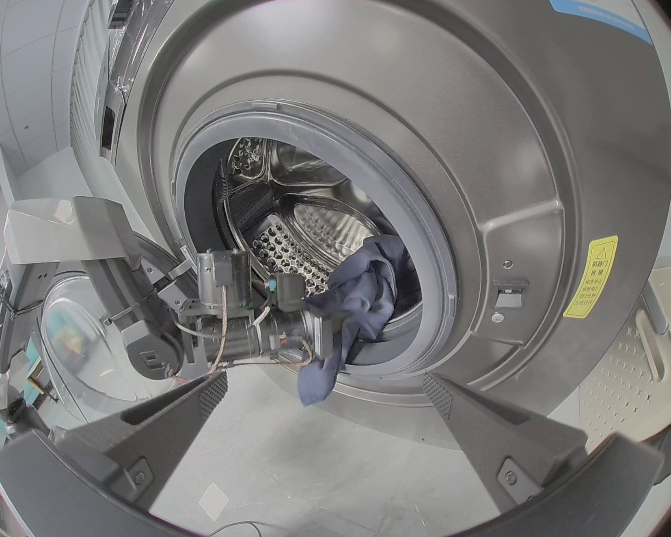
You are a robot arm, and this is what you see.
(1) The point at x=285, y=454 — depth? Give it in inches. Roughly is fine. Tell me briefly.
Solution: Looking through the camera, the point at x=285, y=454 is about 17 inches away.
(2) The point at x=343, y=112 — depth? Give it in inches. Roughly is fine. Tell me briefly.
Solution: Looking through the camera, the point at x=343, y=112 is about 4 inches away.
(3) The point at x=191, y=192 — depth? Give it in inches. Roughly is fine. Tell me briefly.
Solution: Looking through the camera, the point at x=191, y=192 is about 8 inches away.
(4) The point at x=416, y=167 — depth? Give it in inches. Roughly is fine. Tell me briefly.
Solution: Looking through the camera, the point at x=416, y=167 is about 4 inches away.
(5) The point at x=305, y=445 — depth? Give it in inches. Roughly is fine. Tell me briefly.
Solution: Looking through the camera, the point at x=305, y=445 is about 18 inches away.
(6) The point at x=421, y=446 — depth? Give it in inches. Roughly is fine. Tell me briefly.
Solution: Looking through the camera, the point at x=421, y=446 is about 15 inches away.
